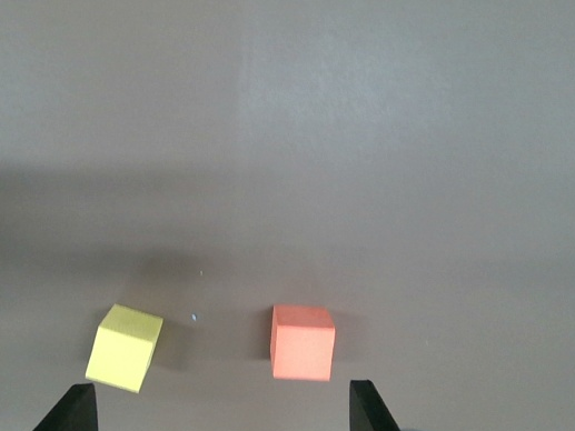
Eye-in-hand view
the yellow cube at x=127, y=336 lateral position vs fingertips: 0.117 m left
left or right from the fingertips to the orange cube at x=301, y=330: Right
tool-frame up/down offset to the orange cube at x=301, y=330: 0.075 m down
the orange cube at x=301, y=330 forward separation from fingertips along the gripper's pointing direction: 0.278 m
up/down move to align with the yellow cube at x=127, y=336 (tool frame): 0.081 m down
